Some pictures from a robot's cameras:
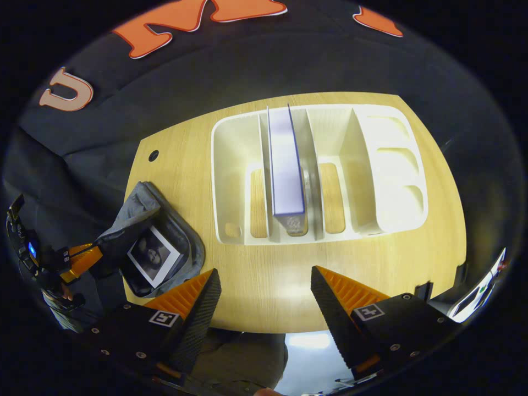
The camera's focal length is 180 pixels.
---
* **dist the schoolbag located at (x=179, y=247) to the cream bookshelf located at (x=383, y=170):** 46.6 cm.
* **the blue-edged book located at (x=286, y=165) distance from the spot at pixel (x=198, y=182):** 36.4 cm.
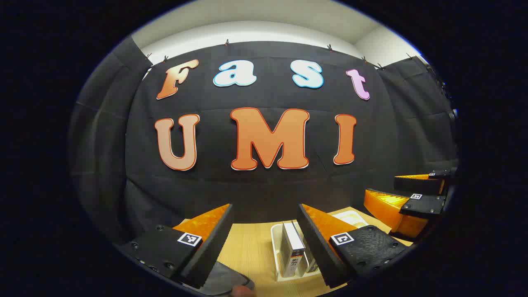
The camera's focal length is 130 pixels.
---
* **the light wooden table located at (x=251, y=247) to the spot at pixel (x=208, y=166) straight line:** 49.5 cm.
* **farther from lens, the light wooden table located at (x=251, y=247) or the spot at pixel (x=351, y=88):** The spot at pixel (x=351, y=88).
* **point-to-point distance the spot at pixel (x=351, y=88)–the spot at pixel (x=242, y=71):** 70.1 cm.
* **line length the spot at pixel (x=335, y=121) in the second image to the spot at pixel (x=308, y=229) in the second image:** 69.6 cm.
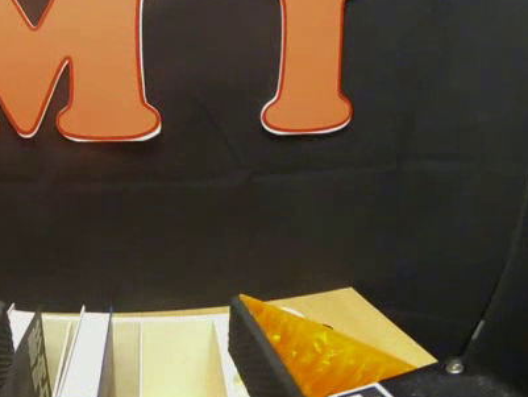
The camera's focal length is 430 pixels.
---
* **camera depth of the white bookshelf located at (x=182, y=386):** 49.2 cm.
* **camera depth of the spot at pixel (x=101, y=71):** 51.0 cm.
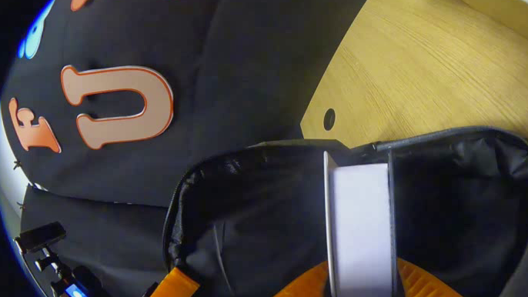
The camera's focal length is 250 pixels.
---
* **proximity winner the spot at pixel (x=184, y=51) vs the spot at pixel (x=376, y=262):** The spot at pixel (x=376, y=262).
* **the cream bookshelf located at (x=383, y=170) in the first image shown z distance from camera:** 21.7 cm.
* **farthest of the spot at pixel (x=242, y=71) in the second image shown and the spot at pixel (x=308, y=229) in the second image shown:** The spot at pixel (x=242, y=71) in the second image shown.
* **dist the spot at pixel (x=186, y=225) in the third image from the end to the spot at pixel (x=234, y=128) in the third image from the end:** 56.0 cm.
